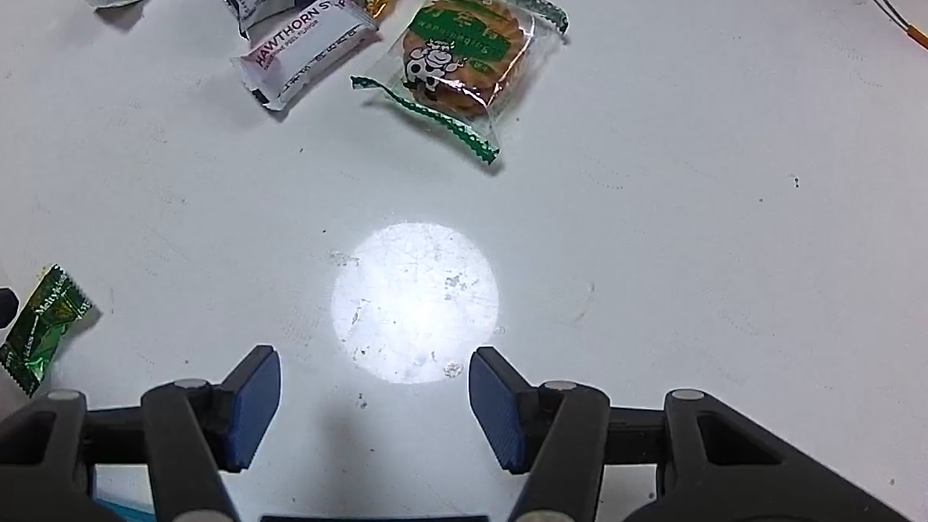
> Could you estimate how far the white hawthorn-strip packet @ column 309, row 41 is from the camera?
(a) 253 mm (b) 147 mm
a
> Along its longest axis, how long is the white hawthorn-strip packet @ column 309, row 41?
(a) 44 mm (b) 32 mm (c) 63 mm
c
